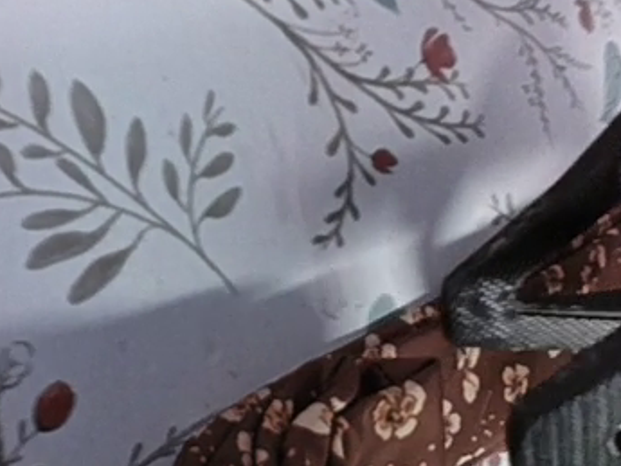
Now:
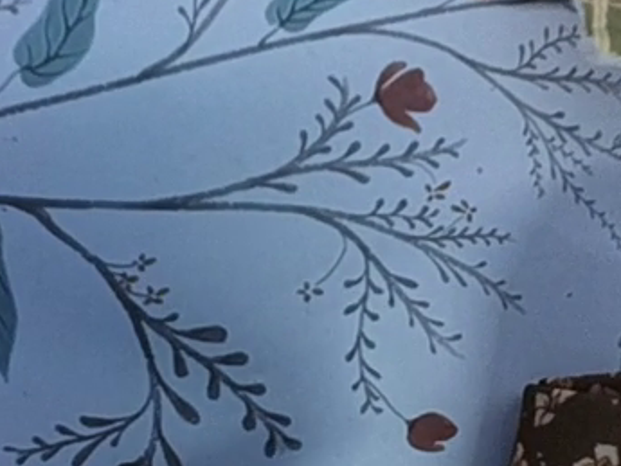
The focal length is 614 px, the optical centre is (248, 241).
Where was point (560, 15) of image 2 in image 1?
out of view
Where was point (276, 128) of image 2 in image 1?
out of view
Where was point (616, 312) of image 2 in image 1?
out of view
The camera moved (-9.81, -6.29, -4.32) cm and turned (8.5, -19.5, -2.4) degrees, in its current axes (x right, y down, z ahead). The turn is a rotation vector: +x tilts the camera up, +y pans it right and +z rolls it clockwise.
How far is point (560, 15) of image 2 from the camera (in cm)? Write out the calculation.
In image 1: out of view, so can't triangulate
Estimated depth ≈ 14.5 cm
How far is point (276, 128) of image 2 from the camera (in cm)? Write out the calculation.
In image 1: out of view, so can't triangulate
Estimated depth ≈ 12.6 cm
